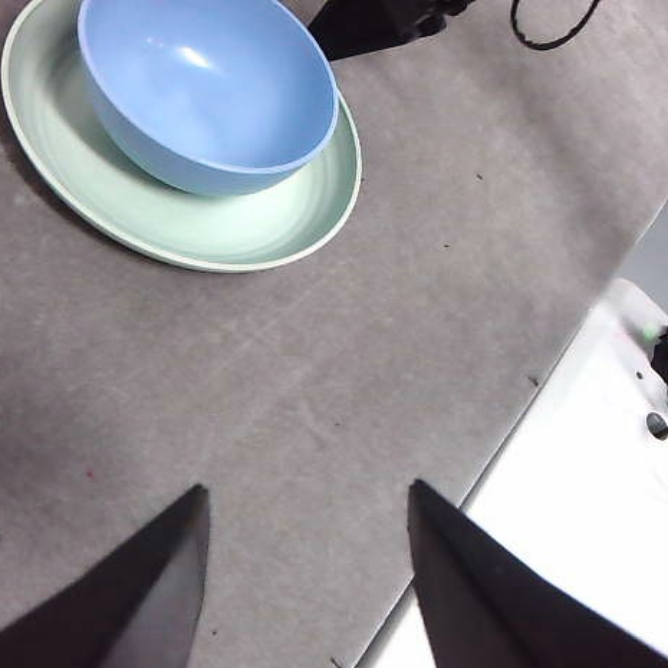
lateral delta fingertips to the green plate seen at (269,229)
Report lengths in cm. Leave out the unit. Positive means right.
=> -2.5
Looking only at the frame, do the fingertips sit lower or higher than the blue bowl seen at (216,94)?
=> lower
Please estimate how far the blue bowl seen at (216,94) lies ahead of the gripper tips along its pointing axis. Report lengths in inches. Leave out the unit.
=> 12.6
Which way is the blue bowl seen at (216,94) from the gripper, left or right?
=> left
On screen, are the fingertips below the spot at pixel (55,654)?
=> no
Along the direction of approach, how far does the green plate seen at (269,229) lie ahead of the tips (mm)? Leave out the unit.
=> 269
